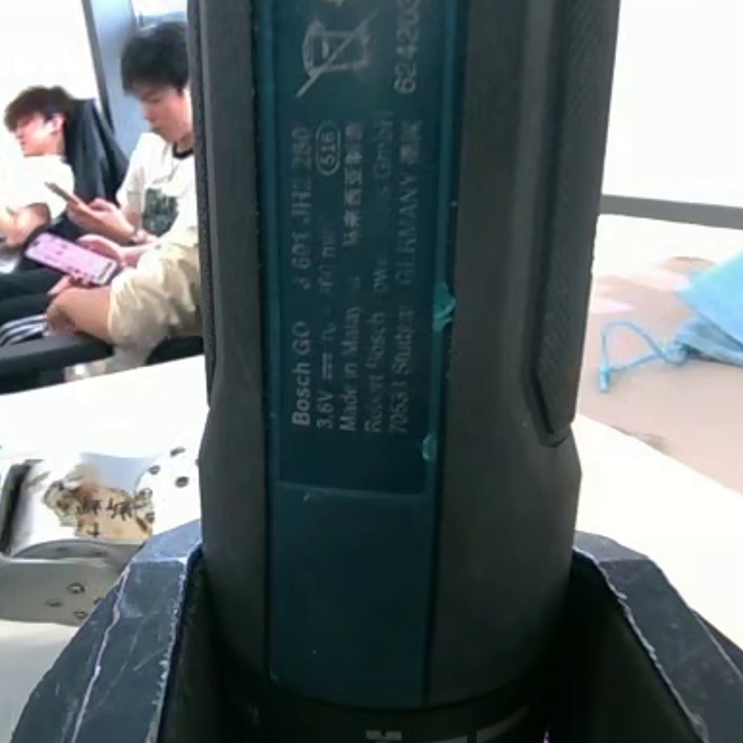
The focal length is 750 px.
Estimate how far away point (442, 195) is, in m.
0.057
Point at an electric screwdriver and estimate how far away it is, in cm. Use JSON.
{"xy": [402, 149], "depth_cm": 5.7}
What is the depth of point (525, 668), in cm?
7.2
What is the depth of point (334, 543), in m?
0.065
